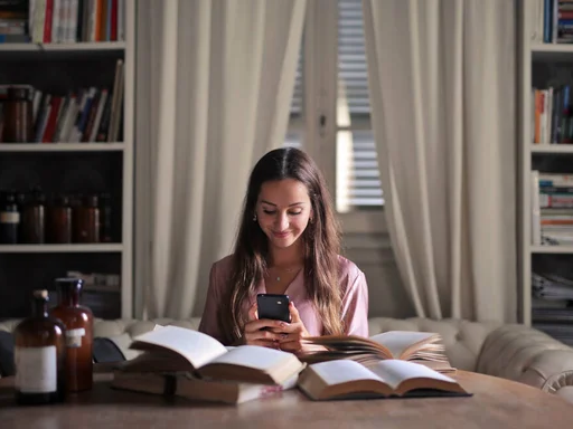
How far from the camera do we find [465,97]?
318 centimetres

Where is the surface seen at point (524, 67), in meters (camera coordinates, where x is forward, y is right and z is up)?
(3.07, 0.93, 0.58)

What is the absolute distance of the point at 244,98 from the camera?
3171 millimetres

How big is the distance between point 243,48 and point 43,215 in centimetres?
104

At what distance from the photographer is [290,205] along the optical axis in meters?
2.14

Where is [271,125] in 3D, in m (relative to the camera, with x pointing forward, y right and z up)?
(3.19, -0.06, 0.36)

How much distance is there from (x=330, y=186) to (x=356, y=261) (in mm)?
347

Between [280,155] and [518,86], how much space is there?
138 cm

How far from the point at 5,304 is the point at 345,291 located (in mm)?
1808

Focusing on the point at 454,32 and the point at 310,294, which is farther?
the point at 454,32

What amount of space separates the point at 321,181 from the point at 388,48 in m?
1.09

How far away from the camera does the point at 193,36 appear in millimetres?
3176

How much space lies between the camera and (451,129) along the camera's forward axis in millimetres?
3139

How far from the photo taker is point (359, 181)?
3416mm

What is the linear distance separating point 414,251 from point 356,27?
3.32 feet

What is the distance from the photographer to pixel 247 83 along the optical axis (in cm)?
317

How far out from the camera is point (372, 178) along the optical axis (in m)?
3.41

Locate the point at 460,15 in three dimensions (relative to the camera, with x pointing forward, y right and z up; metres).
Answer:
(3.12, 0.69, 0.79)

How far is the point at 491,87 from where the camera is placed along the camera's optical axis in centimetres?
313

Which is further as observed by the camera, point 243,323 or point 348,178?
point 348,178

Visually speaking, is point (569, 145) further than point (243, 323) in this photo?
Yes
